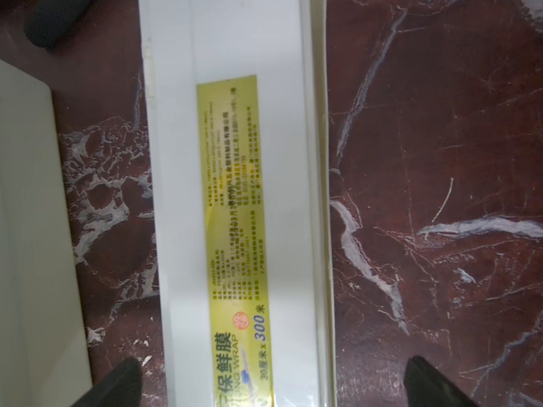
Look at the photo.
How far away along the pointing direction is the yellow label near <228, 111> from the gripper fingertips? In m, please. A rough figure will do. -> About 0.07 m, forward only.
